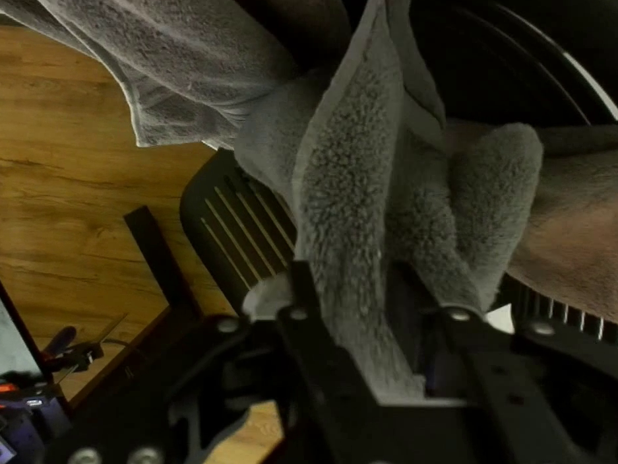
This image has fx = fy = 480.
Query: Taking 6 centimeters as the threshold, is pixel <442, 356> beyond it from the camera? True or false?
Result: true
Query: For this image, determine the depth of pixel <157, 444>. Reply in plain English.
Result: Approximately 8.1 centimeters.
Query: Let me know the depth of pixel <256, 272>. Reply in plain English.
Result: 82.8 centimeters from the camera.
Query: What distance separates pixel <157, 444> from pixel <442, 356>? Reply in plain English.
Result: I'd say 7.3 centimeters.
